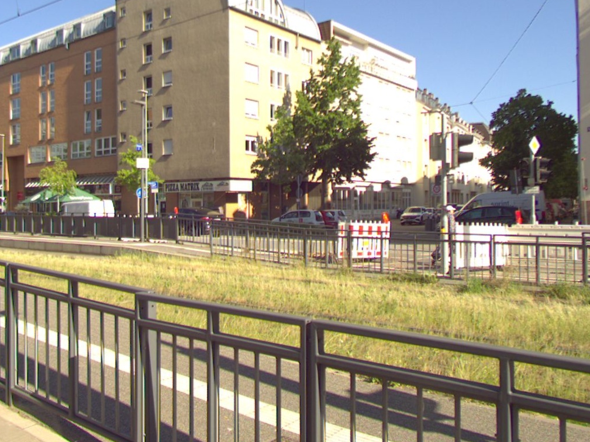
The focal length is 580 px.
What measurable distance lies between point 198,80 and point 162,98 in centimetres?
408

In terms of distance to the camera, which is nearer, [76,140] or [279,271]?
[279,271]

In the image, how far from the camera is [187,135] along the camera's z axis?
147 ft

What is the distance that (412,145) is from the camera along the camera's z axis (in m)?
72.8

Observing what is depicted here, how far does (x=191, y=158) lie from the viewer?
44508 millimetres

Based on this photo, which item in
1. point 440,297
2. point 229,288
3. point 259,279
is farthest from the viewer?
point 259,279

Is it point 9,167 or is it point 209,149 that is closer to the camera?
point 209,149

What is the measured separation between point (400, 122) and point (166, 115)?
3256 cm

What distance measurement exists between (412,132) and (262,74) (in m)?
31.7

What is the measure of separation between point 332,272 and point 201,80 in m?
34.1

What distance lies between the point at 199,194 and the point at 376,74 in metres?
27.8

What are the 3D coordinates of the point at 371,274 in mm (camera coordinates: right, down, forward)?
(1594, 1117, 12962)

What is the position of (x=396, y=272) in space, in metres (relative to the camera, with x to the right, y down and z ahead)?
(1.96, 1.00, 12.08)

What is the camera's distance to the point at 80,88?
5338 centimetres

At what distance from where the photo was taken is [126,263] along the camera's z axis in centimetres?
1530

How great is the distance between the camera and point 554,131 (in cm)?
5359

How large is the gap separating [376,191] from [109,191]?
29.5m

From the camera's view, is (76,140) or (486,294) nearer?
(486,294)

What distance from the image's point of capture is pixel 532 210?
3831 cm

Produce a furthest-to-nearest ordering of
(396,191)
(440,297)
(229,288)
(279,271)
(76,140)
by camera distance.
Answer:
(396,191), (76,140), (279,271), (229,288), (440,297)

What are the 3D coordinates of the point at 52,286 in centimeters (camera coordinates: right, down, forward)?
(-456, 122, 1053)

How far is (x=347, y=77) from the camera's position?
4551cm

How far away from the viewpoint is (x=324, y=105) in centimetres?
4404
